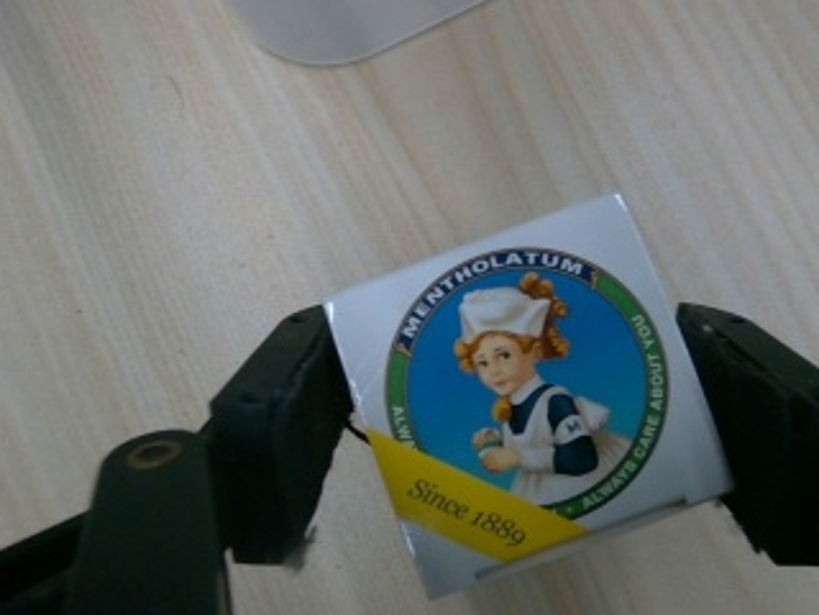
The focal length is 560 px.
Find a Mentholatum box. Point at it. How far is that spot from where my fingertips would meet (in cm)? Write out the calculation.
Where the fingertips would meet: at (506, 339), depth: about 11.2 cm
Mentholatum box: at (528, 398), depth: about 8.2 cm
Ahead = object depth - fingertip depth = 8.2 - 11.2 = -3.0 cm
Right of the fingertips: about 0.1 cm
Down from the fingertips: about 0.7 cm
Distance = sqrt(ahead^2 + right^2 + down^2) = sqrt((-3.0)^2 + 0.1^2 + 0.7^2) = 3.1 cm
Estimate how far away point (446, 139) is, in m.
0.14
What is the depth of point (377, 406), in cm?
7.6
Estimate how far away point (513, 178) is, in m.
0.14
